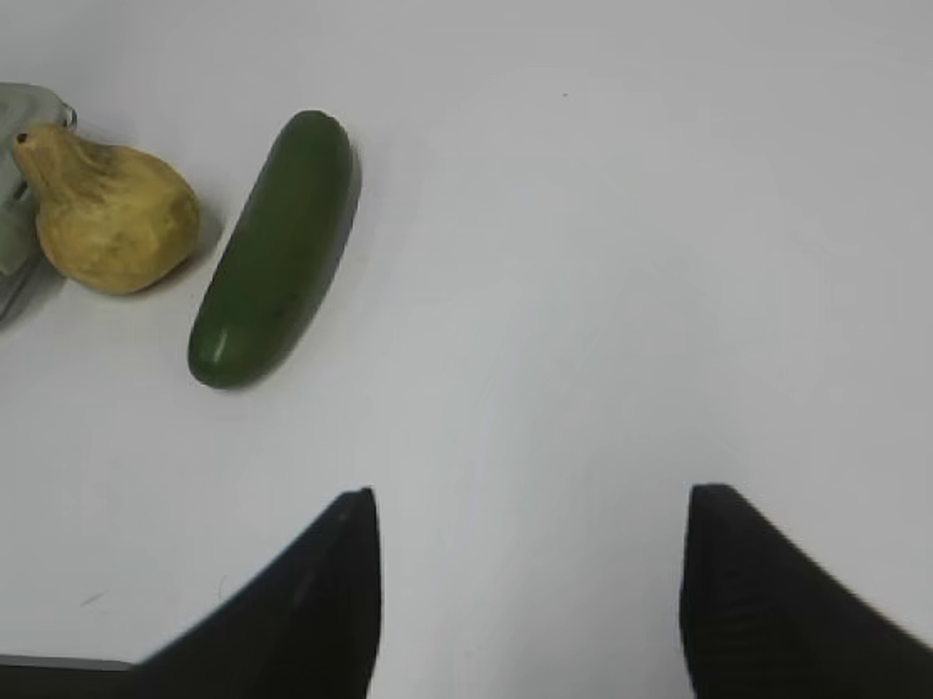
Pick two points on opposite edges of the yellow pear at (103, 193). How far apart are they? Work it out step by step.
True span ≈ 6.8 cm
Opposite edges: (77, 280), (118, 147)
Span in pixels = √((118 - 77)² + (280 - 147)²) = 139 px
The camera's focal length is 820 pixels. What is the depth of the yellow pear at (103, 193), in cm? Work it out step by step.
Depth = focal length × true span / span in pixels = 820 × 6.8 / 139 = 40.1 cm
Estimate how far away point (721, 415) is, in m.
0.390
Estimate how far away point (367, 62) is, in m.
0.545
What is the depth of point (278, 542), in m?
0.358
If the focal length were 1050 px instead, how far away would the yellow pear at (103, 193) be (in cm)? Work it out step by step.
Depth = focal length × true span / span in pixels = 1050 × 6.8 / 139 = 51.4 cm
